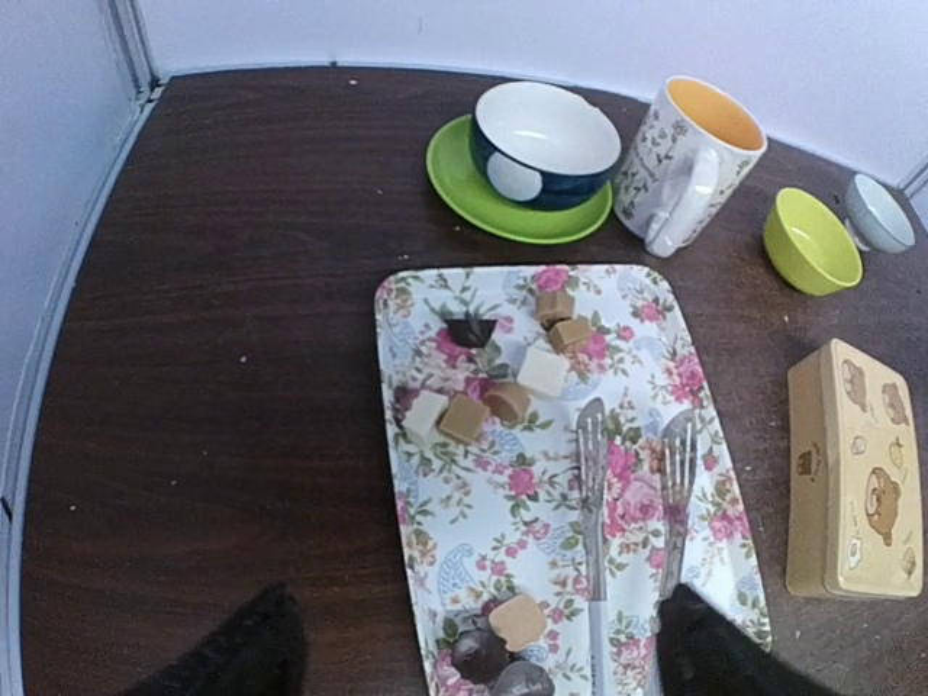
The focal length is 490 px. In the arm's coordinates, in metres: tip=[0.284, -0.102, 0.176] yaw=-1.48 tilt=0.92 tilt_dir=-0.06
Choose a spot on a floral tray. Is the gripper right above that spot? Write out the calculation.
Floral tray: at (487, 514)
Where the gripper would land: (424, 602)
Error right in the image ≈ 0.035 m
Error up in the image ≈ 0.050 m
Image right, in the arm's axes = (cos(yaw), sin(yaw)) = (cos(-1.48), sin(-1.48)) = (0.091, -0.996)
Image up, in the arm's axes = (-sin(yaw), cos(yaw)) = (0.996, 0.091)
Move = error right × image right + error up × image up = 0.035 × (0.091, -0.996) + 0.050 × (0.996, 0.091) = (0.053, -0.030) m
New position = tip + move = (0.284, -0.102) + (0.053, -0.030) = (0.337, -0.132) m
Distance to move = √(0.053² + (-0.030)²) = 0.061 m
Lined up (within 0.02 m)? 0.061 ≥ 0.02, so no
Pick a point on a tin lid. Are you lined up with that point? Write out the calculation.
Tin lid: at (875, 554)
Where the gripper would land: (424, 602)
Error right in the image ≈ 0.298 m
Error up in the image ≈ 0.000 m
Image right, in the arm's axes = (cos(yaw), sin(yaw)) = (cos(-1.48), sin(-1.48)) = (0.091, -0.996)
Image up, in the arm's axes = (-sin(yaw), cos(yaw)) = (0.996, 0.091)
Move = error right × image right + error up × image up = 0.298 × (0.091, -0.996) + 0.000 × (0.996, 0.091) = (0.027, -0.297) m
New position = tip + move = (0.284, -0.102) + (0.027, -0.297) = (0.311, -0.399) m
Distance to move = √(0.027² + (-0.297)²) = 0.298 m
Lined up (within 0.02 m)? 0.298 ≥ 0.02, so no
